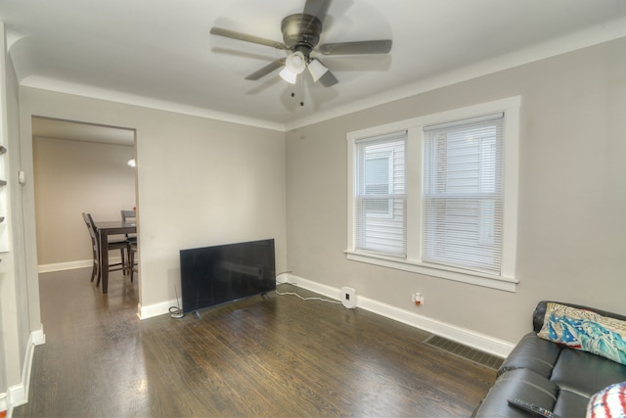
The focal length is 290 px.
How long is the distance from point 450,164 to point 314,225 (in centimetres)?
196

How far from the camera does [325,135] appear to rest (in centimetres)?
388

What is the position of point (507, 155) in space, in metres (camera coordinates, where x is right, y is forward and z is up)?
(1.57, 2.36, 0.43)

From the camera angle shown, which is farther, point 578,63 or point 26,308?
point 26,308

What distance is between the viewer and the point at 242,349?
259cm

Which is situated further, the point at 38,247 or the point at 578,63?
the point at 38,247

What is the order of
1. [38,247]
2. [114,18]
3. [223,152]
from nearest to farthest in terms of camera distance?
[114,18] → [223,152] → [38,247]

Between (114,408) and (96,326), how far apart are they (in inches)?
61.1

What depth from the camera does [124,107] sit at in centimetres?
311

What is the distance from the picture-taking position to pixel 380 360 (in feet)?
7.85

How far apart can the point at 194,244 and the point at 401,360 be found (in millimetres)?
2670

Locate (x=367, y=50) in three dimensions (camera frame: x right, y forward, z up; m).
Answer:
(0.34, 1.80, 0.98)

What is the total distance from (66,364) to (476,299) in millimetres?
3482

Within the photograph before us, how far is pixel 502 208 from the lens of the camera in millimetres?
2410

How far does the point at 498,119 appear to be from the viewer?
245 centimetres

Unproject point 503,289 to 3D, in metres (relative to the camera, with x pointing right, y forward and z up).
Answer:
(1.58, 2.42, -0.67)

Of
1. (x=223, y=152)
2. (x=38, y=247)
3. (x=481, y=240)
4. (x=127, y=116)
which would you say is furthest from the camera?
(x=38, y=247)

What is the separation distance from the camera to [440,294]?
282 cm

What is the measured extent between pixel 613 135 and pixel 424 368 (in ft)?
6.87

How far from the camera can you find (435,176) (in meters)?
2.85

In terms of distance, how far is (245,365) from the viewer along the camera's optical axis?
2.34m

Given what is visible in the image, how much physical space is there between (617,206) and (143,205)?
13.5 ft

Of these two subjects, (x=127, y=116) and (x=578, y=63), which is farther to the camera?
(x=127, y=116)
